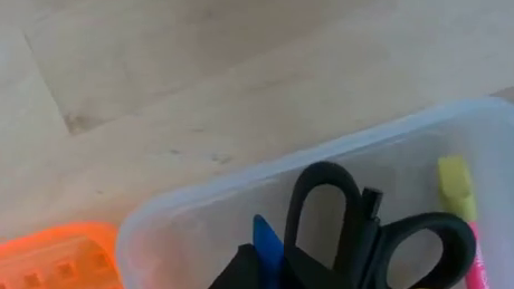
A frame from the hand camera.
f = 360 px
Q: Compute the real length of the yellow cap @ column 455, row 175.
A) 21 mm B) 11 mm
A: A) 21 mm
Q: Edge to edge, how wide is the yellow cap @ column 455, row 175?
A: 11 mm
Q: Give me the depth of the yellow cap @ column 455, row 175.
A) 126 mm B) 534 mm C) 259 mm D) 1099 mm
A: A) 126 mm
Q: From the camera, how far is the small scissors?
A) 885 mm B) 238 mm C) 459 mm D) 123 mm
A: D) 123 mm
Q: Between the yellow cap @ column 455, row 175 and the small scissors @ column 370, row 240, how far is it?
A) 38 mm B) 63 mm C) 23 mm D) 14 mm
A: A) 38 mm
